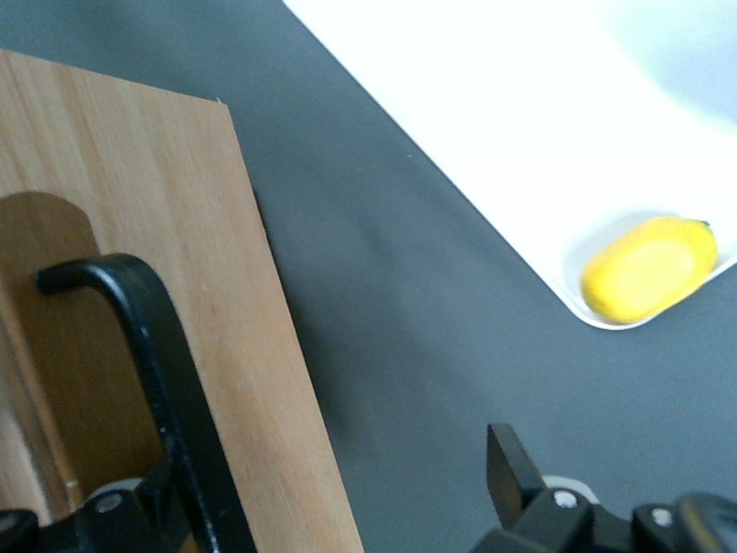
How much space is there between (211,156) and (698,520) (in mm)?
214

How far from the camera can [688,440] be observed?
0.324 metres

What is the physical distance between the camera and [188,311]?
17.5 cm

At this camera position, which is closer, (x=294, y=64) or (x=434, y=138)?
(x=434, y=138)

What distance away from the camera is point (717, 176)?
0.940 feet

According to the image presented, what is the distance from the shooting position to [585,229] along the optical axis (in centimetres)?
32.1

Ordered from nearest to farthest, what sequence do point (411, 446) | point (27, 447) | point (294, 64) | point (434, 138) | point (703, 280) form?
point (27, 447)
point (703, 280)
point (434, 138)
point (294, 64)
point (411, 446)

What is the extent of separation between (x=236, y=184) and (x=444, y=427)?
277 millimetres

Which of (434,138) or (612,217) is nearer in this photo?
(612,217)

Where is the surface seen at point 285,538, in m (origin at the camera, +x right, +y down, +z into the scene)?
(-0.034, 0.107, 0.186)

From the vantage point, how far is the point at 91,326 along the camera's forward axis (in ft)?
0.437

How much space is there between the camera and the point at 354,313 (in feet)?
1.327

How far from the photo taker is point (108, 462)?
0.419ft

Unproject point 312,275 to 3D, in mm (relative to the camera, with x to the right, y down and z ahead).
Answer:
(-50, -1, 412)

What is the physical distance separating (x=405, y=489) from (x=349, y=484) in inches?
2.29

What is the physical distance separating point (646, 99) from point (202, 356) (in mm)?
309

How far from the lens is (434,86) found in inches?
13.39

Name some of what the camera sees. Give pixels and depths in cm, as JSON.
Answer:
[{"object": "tray", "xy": [490, 108], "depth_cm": 32.9}, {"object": "handle", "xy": [146, 347], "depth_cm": 10.7}]
